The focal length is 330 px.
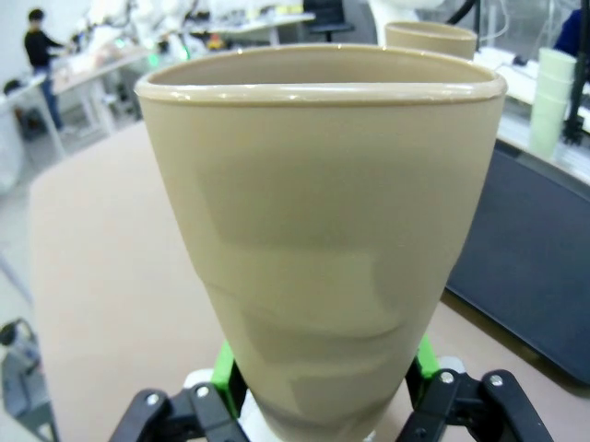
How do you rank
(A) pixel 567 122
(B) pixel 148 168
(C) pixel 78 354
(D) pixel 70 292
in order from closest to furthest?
(C) pixel 78 354 → (D) pixel 70 292 → (B) pixel 148 168 → (A) pixel 567 122

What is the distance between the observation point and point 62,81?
1.315 meters

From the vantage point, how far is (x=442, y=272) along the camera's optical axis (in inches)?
2.78

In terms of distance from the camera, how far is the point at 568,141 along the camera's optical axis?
1.758 ft

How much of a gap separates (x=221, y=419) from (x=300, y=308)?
4.3 cm

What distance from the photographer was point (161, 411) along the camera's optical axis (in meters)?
0.082

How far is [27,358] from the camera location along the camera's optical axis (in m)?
0.658

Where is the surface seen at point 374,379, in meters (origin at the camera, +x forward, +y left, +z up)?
(0.088, -0.023, -0.044)

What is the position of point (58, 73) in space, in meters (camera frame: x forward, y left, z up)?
(1.397, 1.292, 0.844)

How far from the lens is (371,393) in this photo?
94 mm

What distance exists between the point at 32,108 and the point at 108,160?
13.895 feet

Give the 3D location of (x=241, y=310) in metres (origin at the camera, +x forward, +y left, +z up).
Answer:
(0.073, 0.011, -0.019)

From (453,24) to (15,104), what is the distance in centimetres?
464.3

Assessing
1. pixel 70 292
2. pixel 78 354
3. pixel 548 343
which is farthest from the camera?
pixel 70 292

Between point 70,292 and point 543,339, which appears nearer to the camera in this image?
point 543,339

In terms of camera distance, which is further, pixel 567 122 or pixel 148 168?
pixel 567 122

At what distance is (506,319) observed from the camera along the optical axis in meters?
0.206

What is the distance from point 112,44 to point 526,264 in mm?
1885

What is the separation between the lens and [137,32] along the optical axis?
81.83 inches

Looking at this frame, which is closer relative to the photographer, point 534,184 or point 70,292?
point 70,292

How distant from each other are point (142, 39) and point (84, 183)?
232.6cm

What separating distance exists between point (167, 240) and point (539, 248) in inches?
13.73

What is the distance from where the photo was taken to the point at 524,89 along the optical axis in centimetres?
78.7
